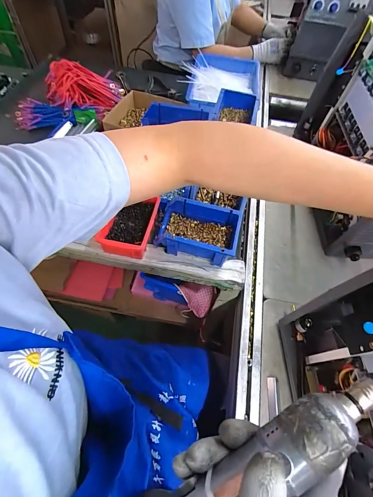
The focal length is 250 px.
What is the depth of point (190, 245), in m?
0.486
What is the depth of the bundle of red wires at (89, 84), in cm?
75.4
